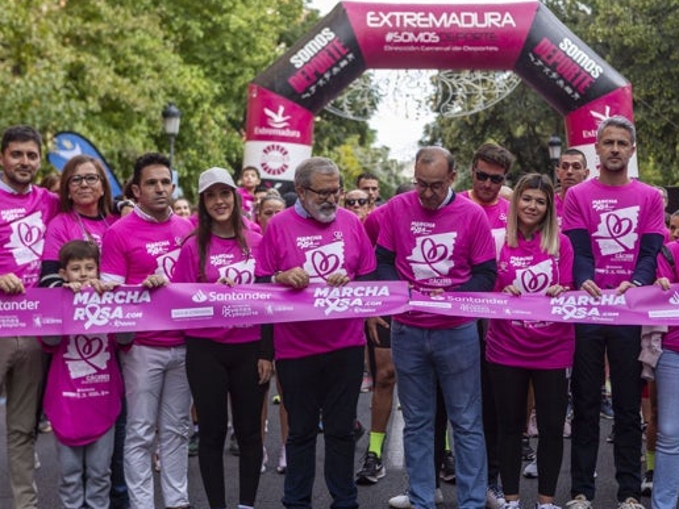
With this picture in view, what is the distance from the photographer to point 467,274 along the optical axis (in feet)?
19.5

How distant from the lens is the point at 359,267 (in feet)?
19.5

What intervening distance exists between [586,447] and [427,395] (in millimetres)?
1017

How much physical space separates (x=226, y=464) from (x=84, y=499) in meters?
2.03

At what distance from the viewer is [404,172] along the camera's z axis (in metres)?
72.1

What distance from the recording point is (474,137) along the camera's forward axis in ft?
135

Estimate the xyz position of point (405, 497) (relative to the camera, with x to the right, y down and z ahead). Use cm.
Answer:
(42, 155, 658)

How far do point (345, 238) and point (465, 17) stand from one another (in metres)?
11.1

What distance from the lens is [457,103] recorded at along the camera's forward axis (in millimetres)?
17744

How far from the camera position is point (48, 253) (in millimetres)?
6006

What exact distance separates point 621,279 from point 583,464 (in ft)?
3.70

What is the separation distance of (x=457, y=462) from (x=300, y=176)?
6.13ft

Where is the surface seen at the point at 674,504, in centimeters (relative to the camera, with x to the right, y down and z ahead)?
(190, 142, 581)

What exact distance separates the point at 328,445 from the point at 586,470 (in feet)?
5.03

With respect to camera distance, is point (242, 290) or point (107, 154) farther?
point (107, 154)

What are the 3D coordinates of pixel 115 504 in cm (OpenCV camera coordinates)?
(-137, 152, 636)

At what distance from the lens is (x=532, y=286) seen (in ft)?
20.0

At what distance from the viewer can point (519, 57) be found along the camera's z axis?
16.2 m

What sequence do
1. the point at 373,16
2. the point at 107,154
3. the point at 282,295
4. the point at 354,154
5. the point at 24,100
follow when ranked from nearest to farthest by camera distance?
the point at 282,295
the point at 373,16
the point at 24,100
the point at 107,154
the point at 354,154

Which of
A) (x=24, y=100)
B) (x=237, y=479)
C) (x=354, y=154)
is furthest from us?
(x=354, y=154)

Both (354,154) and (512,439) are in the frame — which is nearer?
(512,439)

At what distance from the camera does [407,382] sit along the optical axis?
19.6 ft

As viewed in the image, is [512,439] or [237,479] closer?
[512,439]
